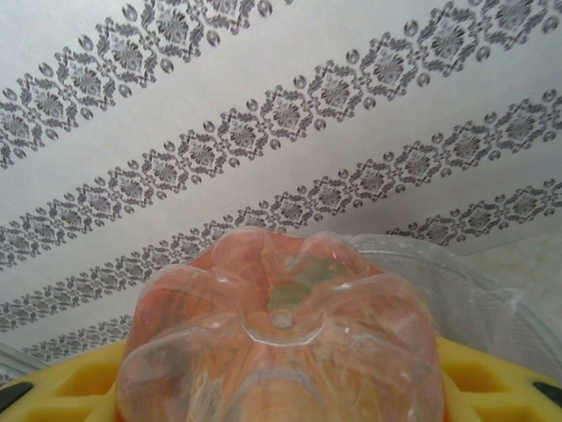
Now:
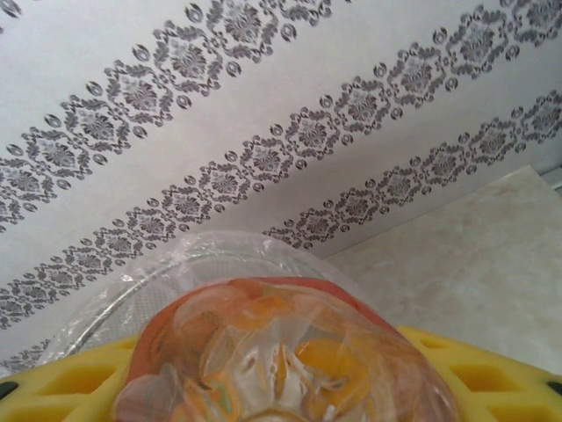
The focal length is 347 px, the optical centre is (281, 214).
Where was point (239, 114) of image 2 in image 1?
[362, 140]
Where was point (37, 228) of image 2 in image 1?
[159, 213]
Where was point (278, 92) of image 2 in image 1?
[400, 126]
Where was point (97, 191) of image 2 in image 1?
[222, 188]
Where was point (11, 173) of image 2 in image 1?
[158, 165]
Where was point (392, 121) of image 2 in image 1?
[489, 162]
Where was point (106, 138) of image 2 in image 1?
[246, 146]
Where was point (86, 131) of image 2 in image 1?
[232, 138]
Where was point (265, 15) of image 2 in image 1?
[408, 64]
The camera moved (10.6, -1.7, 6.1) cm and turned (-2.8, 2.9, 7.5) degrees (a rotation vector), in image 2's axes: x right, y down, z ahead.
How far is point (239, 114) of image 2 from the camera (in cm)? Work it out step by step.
Match in image 1: (362, 140)
Lens distortion: small
Without the rotation = (362, 140) rotated by (2.8, -2.9, -7.5) degrees = (333, 114)
Disparity in x = 333 - 239 = 94 px
Pixels from centre = 333 - 281 = 52 px
Depth = (focal length * move right - pixels from centre * move ahead) / disparity = (347 * 10.6 - 52 * 6.1) / 94 = (3678.2 - 317.2) / 94 = 3361 / 94 = 35.8 cm
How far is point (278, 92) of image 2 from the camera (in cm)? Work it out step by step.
Match in image 1: (400, 126)
Lens distortion: small
Without the rotation = (400, 126) rotated by (2.8, -2.9, -7.5) degrees = (369, 96)
Disparity in x = 369 - 278 = 91 px
Pixels from centre = 369 - 281 = 88 px
Depth = (focal length * move right - pixels from centre * move ahead) / disparity = (347 * 10.6 - 88 * 6.1) / 91 = (3678.2 - 536.8) / 91 = 3141.4 / 91 = 34.5 cm
